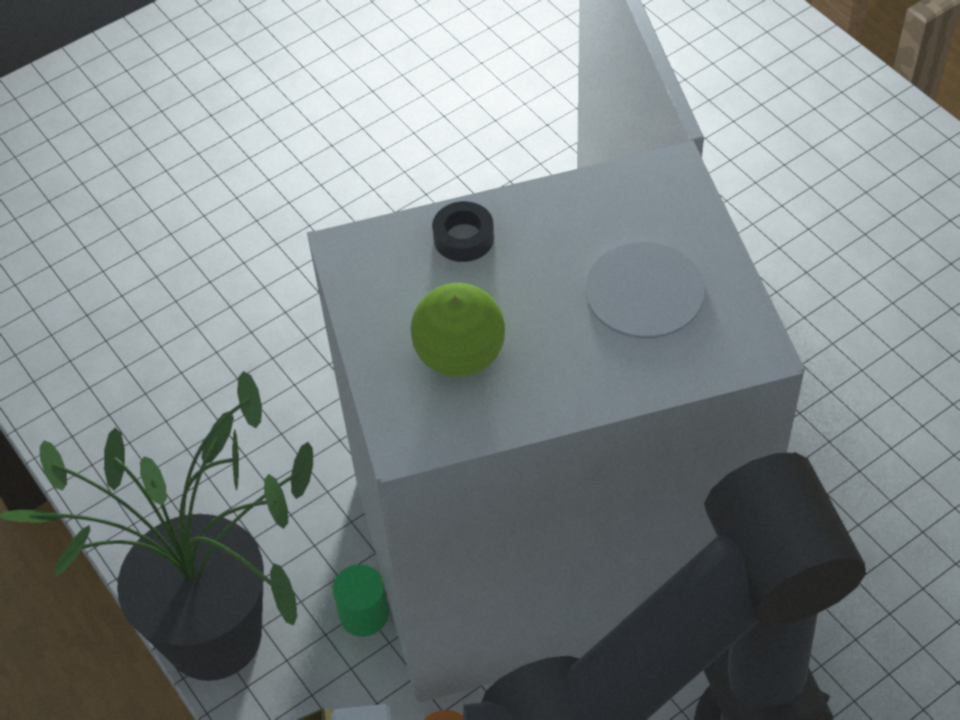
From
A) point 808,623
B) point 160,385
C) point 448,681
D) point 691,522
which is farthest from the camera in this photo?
point 160,385

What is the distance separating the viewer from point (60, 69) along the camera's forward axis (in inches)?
85.82

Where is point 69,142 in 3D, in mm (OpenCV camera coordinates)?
(-535, -283, 2101)

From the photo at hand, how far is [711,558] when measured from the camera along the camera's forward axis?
1.239 meters

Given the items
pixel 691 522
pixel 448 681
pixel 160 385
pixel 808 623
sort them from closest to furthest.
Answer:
pixel 808 623 < pixel 691 522 < pixel 448 681 < pixel 160 385

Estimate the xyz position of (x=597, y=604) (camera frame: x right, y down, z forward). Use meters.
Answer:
(0.114, 0.237, 1.563)

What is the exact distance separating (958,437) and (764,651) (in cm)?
55.0

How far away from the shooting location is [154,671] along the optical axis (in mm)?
2667

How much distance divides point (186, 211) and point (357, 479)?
0.495 m

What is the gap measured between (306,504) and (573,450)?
0.530 meters

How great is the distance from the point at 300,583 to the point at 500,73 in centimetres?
78.3

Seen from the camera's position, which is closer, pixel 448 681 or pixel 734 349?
pixel 734 349

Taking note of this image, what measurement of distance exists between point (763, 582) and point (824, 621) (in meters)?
0.494

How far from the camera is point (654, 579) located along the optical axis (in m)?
1.553

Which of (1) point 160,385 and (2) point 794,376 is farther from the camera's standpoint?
(1) point 160,385

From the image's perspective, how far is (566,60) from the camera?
7.056ft

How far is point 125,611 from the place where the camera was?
61.37 inches

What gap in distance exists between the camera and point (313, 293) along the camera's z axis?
1940 millimetres

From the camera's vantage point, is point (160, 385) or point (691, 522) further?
point (160, 385)

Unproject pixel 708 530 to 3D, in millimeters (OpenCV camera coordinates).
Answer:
(213, 159, 1502)

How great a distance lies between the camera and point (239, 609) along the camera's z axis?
1555 mm

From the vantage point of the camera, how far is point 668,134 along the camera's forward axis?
5.074 feet

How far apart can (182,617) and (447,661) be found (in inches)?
10.22
